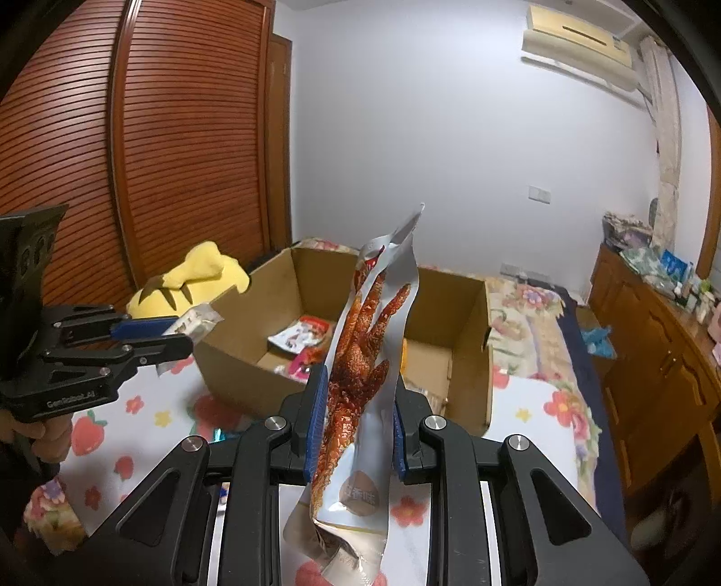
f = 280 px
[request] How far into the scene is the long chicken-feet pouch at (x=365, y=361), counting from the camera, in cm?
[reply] 10.5 cm
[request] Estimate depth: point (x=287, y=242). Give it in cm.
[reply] 235.4 cm
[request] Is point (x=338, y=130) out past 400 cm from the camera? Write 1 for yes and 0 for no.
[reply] 0
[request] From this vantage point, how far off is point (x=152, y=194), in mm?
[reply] 682 mm
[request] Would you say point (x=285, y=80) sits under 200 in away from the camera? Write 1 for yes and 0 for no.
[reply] 1
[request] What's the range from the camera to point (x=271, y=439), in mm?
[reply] 68 mm
